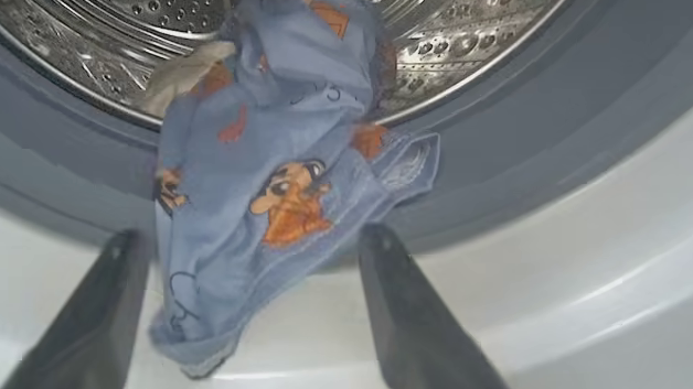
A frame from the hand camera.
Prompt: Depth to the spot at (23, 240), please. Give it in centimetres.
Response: Looks like 18.0 cm.

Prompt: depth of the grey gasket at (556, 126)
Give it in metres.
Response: Depth: 0.209 m.

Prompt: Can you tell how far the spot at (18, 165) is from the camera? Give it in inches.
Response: That's 6.3 in.

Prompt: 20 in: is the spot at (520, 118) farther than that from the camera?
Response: no

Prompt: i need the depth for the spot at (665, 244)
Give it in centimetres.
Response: Estimated at 24.7 cm.

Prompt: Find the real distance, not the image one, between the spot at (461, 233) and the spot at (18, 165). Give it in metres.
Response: Just about 0.163 m.

